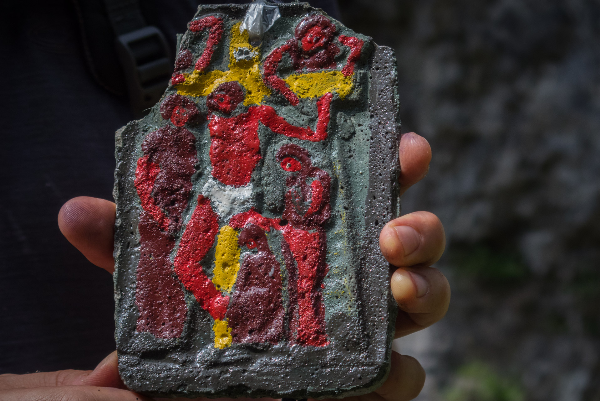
How far should the jaws open to grab the plastic buckle?
The real-world width of the plastic buckle is close to 2.4 cm.

